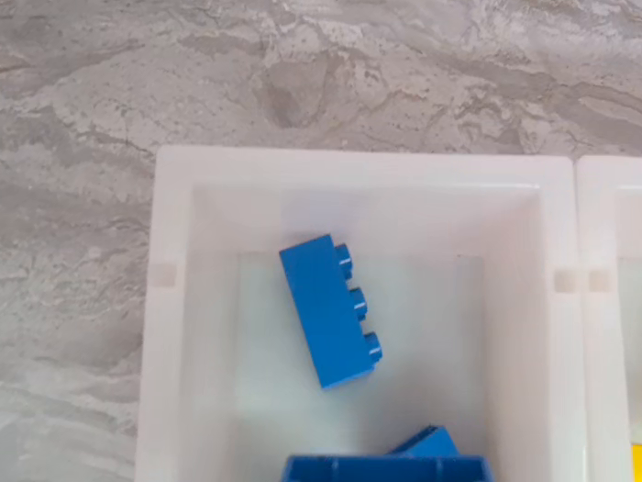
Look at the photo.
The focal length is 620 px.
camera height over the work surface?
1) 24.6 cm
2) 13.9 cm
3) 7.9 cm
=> 1
